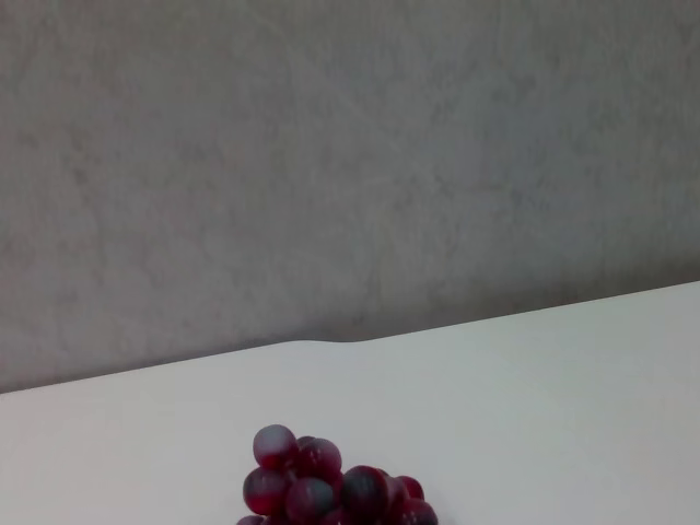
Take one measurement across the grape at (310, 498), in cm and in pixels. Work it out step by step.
True size ≈ 1.8 cm
Edges: (285, 507), (333, 491)
Size in the image = √((333 - 285)² + (507 - 491)²) = 51 px
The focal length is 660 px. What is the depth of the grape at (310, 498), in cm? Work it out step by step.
Depth = focal length · true size / size in the image = 660 · 1.8 / 51 = 23.3 cm
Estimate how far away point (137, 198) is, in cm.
47.2
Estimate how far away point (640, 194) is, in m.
0.53
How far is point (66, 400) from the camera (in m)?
0.47
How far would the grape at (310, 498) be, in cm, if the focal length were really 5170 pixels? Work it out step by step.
Depth = focal length · true size / size in the image = 5170 · 1.8 / 51 = 182.5 cm
